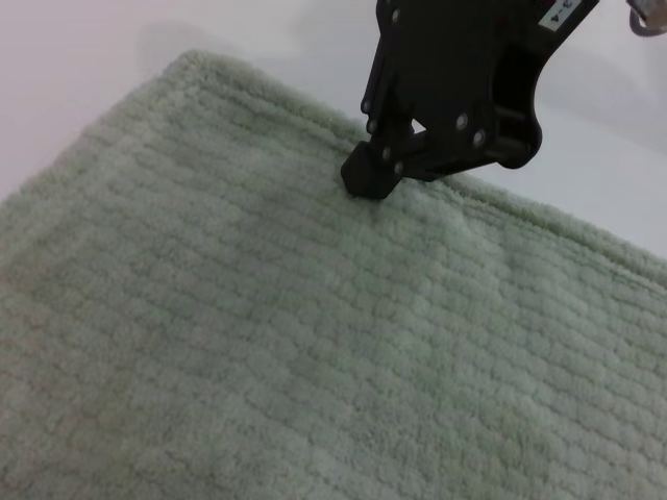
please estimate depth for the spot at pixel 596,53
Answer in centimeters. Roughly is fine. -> About 38 centimeters.
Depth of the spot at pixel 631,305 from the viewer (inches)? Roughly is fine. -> About 10 inches.
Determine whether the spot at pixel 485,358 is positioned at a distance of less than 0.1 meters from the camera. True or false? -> False.
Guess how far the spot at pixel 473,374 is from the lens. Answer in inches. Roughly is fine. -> About 9 inches.
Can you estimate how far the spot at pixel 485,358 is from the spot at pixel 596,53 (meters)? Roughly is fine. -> About 0.24 meters.
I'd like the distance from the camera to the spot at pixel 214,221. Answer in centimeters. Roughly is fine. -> About 25 centimeters.
